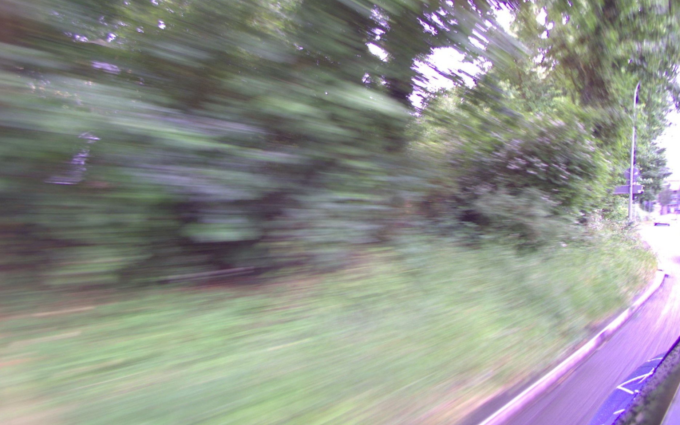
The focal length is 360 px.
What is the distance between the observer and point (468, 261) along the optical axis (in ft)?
19.6

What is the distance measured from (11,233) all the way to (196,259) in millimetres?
1661

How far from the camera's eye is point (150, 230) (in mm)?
3983

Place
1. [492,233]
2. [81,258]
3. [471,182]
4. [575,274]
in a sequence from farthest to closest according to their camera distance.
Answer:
[471,182] → [492,233] → [575,274] → [81,258]

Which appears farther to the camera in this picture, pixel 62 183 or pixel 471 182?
pixel 471 182

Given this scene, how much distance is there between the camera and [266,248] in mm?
4098

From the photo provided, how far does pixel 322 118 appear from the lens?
372 centimetres

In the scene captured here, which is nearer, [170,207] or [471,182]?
[170,207]

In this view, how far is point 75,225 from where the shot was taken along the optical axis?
3325 mm

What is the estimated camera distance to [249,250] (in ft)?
13.8

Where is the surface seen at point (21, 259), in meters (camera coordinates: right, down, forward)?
(-2.94, 0.41, 3.34)

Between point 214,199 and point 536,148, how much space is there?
335 inches

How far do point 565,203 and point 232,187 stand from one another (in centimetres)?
840

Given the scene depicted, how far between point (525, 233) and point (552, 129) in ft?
9.15

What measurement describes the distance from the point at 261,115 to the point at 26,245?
2.63 meters

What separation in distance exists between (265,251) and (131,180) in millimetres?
1944

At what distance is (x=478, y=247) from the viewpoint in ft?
23.4

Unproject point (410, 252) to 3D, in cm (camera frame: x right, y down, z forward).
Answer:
(101, 55, 520)

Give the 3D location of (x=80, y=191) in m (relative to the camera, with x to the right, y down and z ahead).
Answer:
(-2.29, -0.18, 3.18)

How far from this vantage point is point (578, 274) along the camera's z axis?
20.3 ft

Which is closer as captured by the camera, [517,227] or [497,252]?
[497,252]

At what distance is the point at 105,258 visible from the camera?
12.0ft

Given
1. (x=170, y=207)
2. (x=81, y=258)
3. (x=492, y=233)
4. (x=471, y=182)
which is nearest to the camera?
(x=81, y=258)
